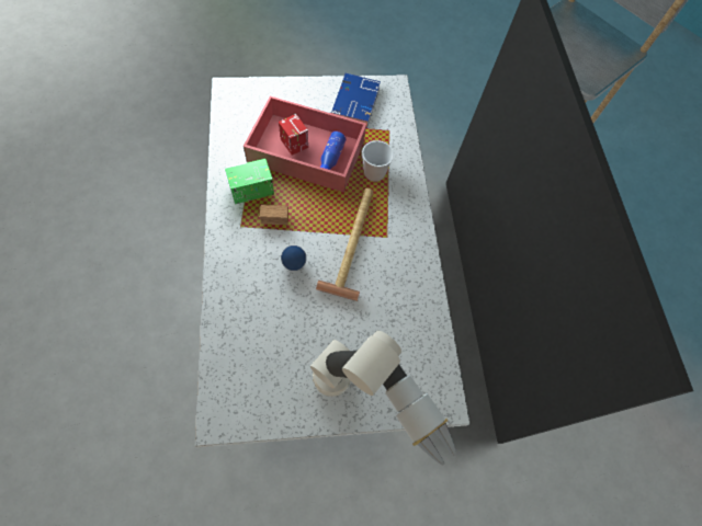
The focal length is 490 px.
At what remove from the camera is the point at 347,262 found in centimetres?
127.4

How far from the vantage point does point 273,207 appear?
1.315 m

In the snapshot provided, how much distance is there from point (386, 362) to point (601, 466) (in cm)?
136.1

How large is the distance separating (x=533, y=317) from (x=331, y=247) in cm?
62.6

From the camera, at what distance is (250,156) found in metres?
1.384

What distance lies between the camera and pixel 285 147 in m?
1.449

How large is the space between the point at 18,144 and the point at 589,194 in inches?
91.43

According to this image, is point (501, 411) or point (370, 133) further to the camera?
point (501, 411)

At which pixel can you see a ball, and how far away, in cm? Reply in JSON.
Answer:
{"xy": [293, 258], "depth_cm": 122.9}

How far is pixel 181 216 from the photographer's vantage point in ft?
6.795

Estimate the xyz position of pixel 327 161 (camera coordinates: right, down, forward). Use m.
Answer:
(-0.067, -0.288, 1.386)

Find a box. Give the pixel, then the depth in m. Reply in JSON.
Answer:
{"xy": [250, 181], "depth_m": 1.302}

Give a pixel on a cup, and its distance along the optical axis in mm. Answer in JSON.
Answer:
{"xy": [376, 157], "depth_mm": 1419}

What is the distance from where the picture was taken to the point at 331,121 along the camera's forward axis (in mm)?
1441

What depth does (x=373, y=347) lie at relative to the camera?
0.830 m

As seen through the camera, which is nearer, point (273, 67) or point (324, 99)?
point (324, 99)

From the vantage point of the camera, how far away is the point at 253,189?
1.323 m

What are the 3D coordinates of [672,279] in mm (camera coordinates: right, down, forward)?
(1376, 73, 2085)

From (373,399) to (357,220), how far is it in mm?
474

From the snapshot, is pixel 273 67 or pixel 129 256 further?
pixel 273 67
